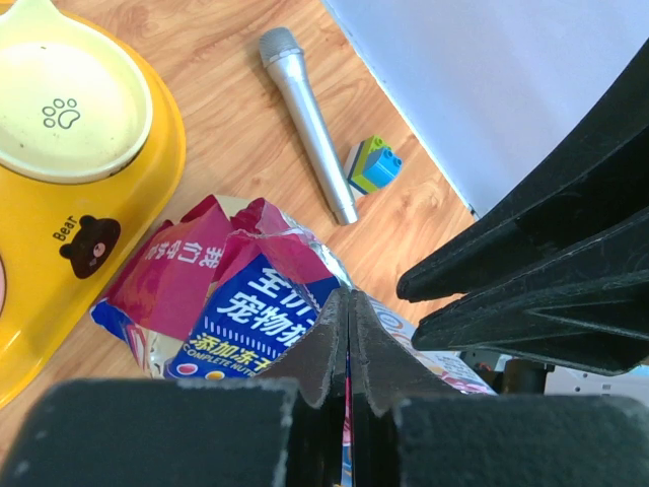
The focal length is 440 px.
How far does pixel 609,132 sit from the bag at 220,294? ~7.3 inches
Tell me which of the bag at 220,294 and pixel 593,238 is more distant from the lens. The bag at 220,294
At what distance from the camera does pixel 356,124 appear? ~23.1 inches
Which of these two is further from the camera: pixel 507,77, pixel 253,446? Pixel 507,77
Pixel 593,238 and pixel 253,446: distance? ~4.8 inches
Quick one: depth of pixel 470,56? ~23.6 inches
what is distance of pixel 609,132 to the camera ~5.0 inches
